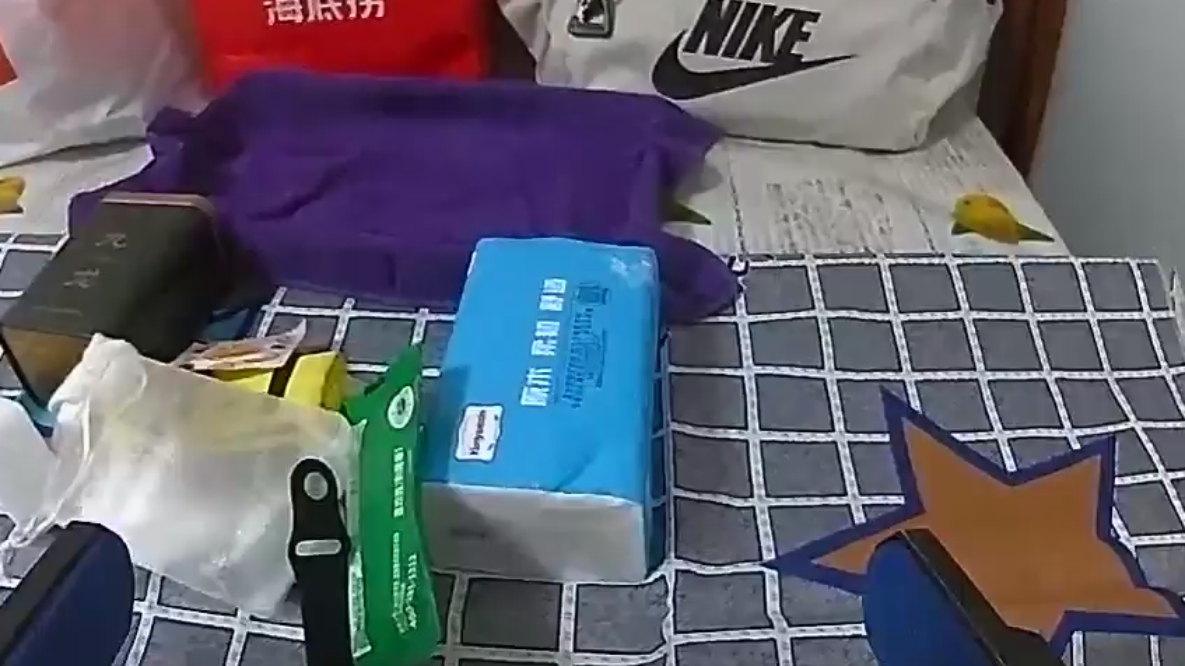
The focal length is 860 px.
100 mm wide hole, the blue tissue pack pass or not
Reply YES or NO.
=> YES.
Which has the lower depth value, the purple cloth at column 368, row 186 or the blue tissue pack?
=> The blue tissue pack.
